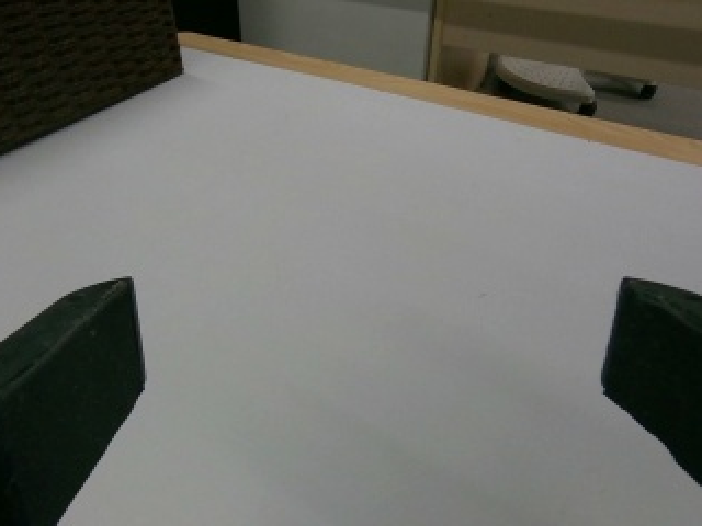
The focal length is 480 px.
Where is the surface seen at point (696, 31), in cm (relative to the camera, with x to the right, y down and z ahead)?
(80.2, -53.9, 114.1)

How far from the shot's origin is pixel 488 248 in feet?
0.995

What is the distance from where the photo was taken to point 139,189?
0.352m

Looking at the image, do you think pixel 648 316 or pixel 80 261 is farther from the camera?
pixel 80 261

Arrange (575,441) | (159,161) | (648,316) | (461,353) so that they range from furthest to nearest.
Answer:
(159,161), (461,353), (575,441), (648,316)

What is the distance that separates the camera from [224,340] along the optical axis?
24.8cm

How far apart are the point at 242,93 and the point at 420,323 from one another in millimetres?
340

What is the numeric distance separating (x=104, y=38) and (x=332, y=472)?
0.435m

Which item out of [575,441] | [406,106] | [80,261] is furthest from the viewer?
[406,106]

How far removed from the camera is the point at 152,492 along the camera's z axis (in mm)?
189

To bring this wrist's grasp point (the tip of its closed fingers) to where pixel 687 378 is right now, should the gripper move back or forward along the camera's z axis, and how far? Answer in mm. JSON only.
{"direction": "back", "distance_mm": 34}

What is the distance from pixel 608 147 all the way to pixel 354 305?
0.893 feet

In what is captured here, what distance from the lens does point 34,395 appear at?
0.060 metres

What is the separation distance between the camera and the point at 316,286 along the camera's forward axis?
0.910 feet

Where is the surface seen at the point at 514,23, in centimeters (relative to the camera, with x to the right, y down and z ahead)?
(44.9, -66.2, 132.7)

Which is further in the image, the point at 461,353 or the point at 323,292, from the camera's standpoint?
the point at 323,292

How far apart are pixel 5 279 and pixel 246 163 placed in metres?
0.186

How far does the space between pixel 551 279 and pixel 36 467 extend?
0.273m

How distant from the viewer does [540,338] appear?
0.250 metres

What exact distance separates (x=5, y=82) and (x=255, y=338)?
32.0 centimetres

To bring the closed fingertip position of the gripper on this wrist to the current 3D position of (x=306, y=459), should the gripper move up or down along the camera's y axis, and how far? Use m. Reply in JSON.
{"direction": "down", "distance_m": 0.076}

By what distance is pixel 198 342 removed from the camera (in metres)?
0.246

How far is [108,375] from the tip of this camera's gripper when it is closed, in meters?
0.058

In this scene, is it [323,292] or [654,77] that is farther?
[654,77]

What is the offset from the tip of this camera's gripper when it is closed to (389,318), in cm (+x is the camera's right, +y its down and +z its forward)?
(1.7, 2.4, 14.7)

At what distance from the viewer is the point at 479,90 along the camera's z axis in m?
1.959

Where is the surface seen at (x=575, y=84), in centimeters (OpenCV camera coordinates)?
(79.7, -63.5, 172.3)
